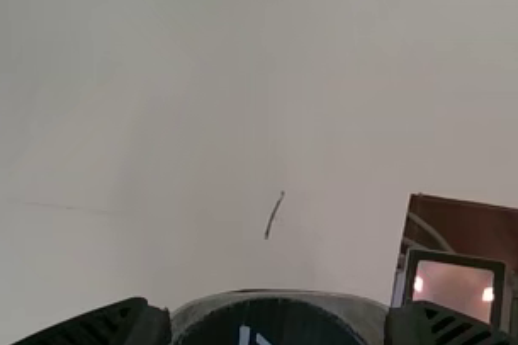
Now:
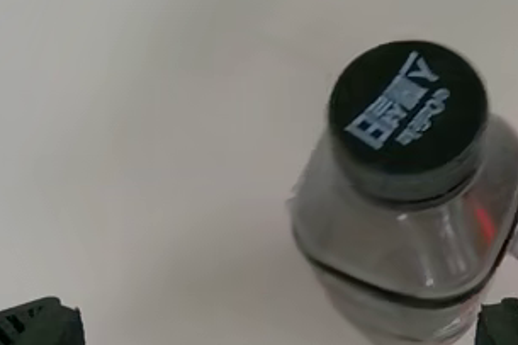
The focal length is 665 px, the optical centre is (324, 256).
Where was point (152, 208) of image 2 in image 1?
out of view
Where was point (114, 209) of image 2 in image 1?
out of view
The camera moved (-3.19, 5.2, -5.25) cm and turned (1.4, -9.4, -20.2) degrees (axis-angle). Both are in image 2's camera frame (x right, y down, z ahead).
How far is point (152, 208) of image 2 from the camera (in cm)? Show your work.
Same point in image 1: out of view, so can't triangulate
Estimated depth ~ 34.1 cm
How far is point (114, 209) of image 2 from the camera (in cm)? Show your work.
Same point in image 1: out of view, so can't triangulate
Estimated depth ~ 34.4 cm
